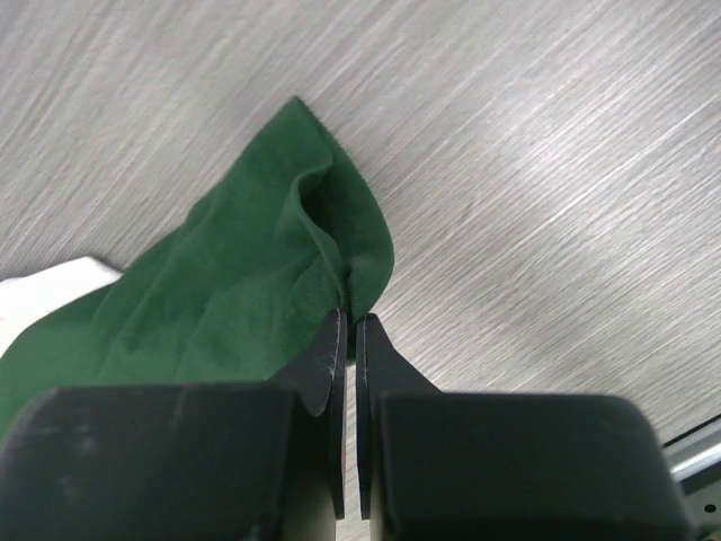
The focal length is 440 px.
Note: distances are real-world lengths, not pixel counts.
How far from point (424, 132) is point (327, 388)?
0.592 feet

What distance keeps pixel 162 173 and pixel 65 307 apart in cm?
10.1

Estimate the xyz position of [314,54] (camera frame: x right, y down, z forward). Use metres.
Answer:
(-0.025, -0.112, 0.229)

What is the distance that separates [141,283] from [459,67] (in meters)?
0.21

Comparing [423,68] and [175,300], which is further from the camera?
[175,300]

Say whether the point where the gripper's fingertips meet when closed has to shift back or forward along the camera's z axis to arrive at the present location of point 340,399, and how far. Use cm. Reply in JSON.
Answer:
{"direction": "back", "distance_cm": 7.3}

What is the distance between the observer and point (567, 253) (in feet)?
0.78

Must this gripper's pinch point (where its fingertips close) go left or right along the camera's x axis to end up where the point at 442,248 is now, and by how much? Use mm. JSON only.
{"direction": "right", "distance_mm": 48}

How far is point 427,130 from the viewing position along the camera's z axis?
231mm

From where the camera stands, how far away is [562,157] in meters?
0.23

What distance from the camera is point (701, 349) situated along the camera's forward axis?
242 mm

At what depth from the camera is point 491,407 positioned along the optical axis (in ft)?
0.11

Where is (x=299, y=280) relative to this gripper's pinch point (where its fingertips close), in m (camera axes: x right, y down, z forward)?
(-0.028, -0.013, 0.067)

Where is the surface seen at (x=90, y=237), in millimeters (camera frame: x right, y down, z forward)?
(-172, -21, 278)

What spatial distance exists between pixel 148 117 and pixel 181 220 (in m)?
0.06

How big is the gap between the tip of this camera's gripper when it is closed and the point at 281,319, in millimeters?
78

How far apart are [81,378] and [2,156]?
0.480 feet

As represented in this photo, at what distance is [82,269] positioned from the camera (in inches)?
11.22

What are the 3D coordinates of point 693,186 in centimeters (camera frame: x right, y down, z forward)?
(16.7, -4.2, 22.1)

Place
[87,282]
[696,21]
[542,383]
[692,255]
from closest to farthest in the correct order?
1. [696,21]
2. [692,255]
3. [542,383]
4. [87,282]

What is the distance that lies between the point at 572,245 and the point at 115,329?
26.6cm

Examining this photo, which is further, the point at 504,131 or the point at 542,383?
the point at 542,383

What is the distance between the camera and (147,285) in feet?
0.84

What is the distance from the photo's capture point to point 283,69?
233 mm

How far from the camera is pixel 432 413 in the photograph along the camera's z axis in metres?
0.03

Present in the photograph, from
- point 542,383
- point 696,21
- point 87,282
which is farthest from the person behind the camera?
point 87,282
